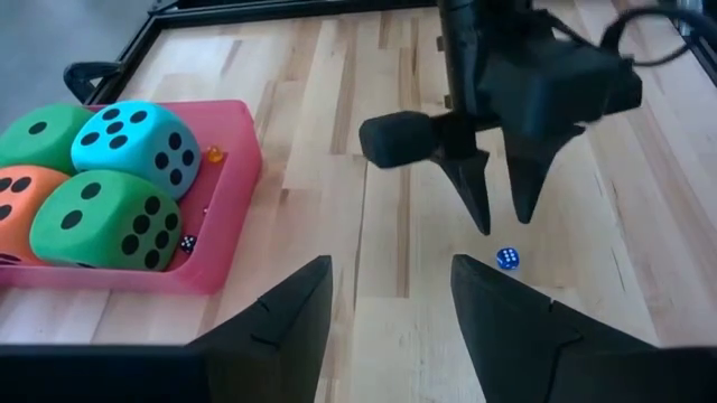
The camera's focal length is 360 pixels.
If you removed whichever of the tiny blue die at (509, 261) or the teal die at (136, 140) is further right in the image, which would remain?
the teal die

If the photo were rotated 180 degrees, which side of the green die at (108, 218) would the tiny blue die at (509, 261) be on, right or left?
left

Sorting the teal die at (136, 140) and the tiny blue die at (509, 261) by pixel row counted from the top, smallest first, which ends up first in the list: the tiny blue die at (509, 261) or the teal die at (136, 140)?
the teal die

